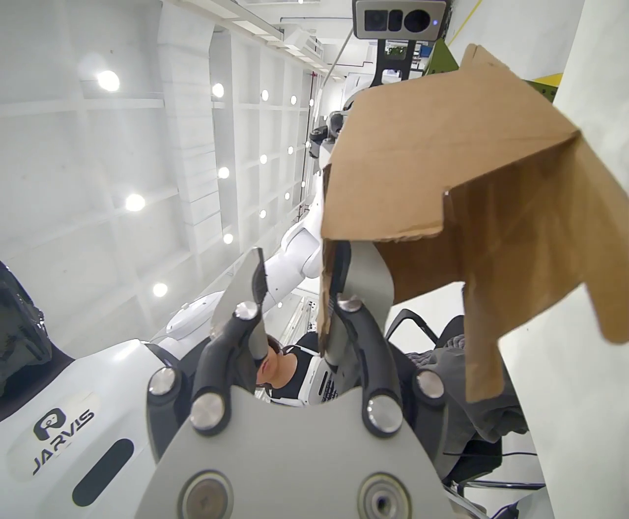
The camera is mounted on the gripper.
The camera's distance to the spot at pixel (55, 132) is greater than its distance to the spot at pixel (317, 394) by 1.92 m.
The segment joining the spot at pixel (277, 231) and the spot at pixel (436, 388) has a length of 6.38 m.
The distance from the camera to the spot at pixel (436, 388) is 0.06 m.
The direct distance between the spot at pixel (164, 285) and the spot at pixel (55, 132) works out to 2.69 m.
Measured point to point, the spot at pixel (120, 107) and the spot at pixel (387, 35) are 4.38 m apart.
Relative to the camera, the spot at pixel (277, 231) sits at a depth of 6.37 m.
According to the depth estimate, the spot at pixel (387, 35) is 0.17 m from the camera.
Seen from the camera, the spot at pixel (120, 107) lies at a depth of 3.13 m.
